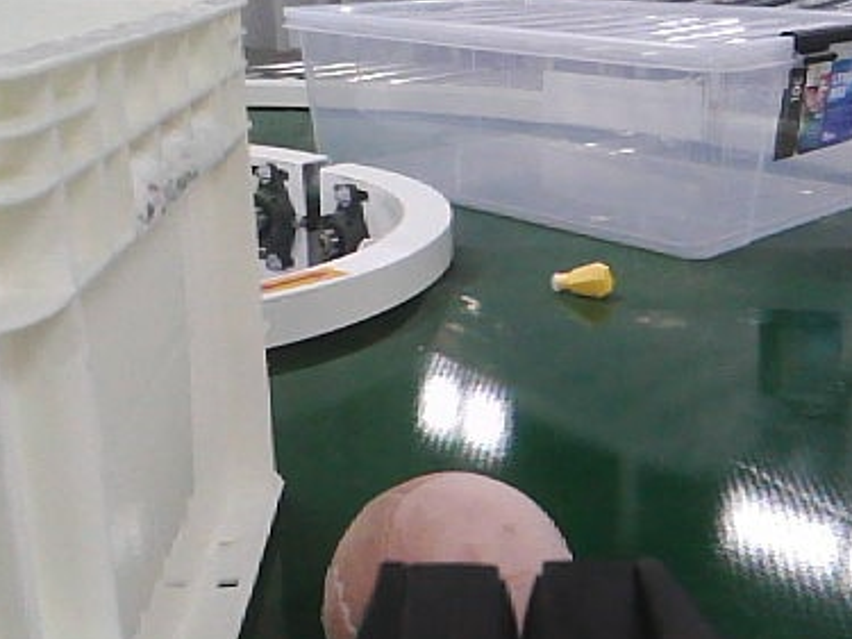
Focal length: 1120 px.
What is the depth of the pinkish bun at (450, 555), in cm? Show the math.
Actual size ≈ 7.6 cm
Edge pixels: (325, 577), (562, 536)
Size in pixels = sqrt((562 - 325)^2 + (577 - 536)^2) = 241 px
Depth = focal length * actual size / size in pixels = 1120 * 7.6 / 241 = 35.3 cm
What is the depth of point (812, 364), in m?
0.69
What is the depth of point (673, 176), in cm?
94.2
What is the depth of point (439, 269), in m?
0.88
